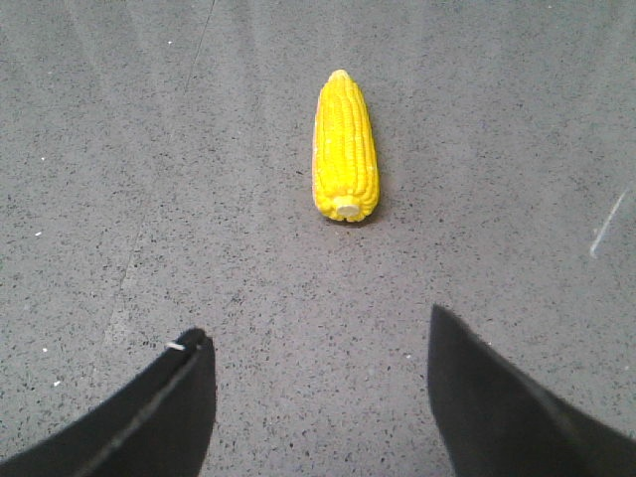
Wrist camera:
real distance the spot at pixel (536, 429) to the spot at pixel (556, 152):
41 centimetres.
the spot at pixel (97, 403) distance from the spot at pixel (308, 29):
46 centimetres.
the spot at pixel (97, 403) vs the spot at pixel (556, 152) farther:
The spot at pixel (556, 152).
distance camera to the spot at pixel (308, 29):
58 centimetres.
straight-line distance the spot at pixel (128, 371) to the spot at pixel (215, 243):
11 centimetres.
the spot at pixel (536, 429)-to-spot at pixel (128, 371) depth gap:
24 centimetres.
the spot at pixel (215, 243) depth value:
37 centimetres.
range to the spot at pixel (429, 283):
34 centimetres.
